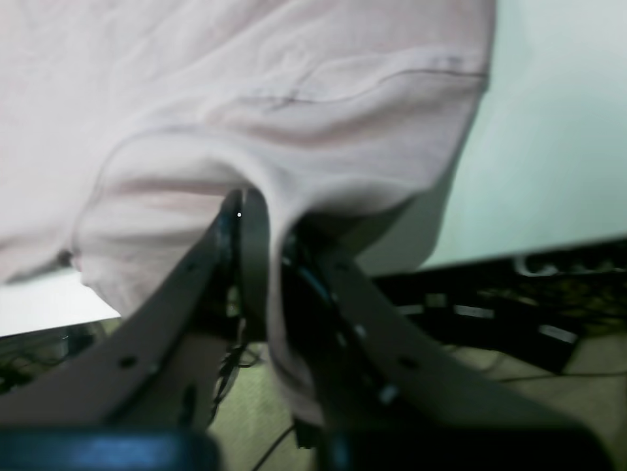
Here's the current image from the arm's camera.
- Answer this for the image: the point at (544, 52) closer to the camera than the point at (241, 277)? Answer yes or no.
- no
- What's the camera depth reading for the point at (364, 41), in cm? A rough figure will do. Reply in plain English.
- About 14 cm from the camera.
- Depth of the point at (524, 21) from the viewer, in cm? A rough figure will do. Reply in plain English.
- About 14 cm from the camera.
